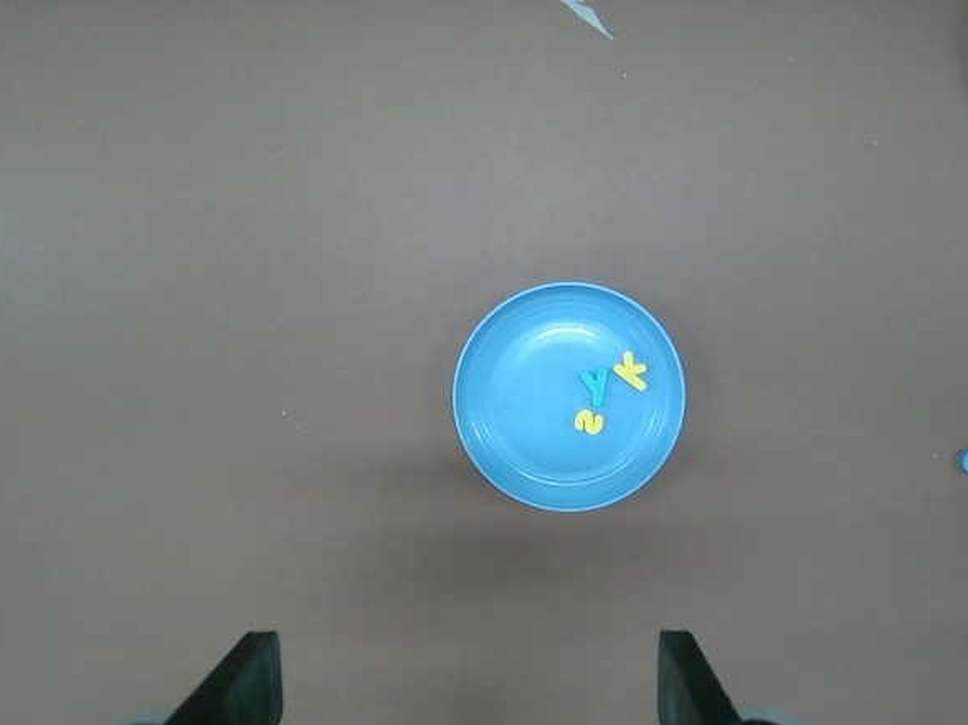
How much should the hand move in the plane normal to the approach direction to point right at the blue plate at 567,425? Answer: Right: 5.8 centimetres, up: 0.8 centimetres.
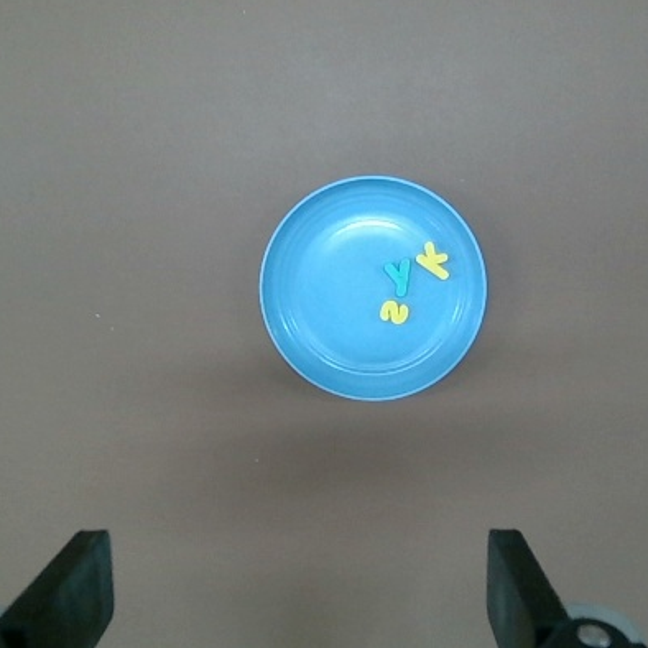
How much should the hand move in the plane normal to the approach direction to point right at the blue plate at 372,313? Answer: Right: 3.7 centimetres, up: 1.7 centimetres.
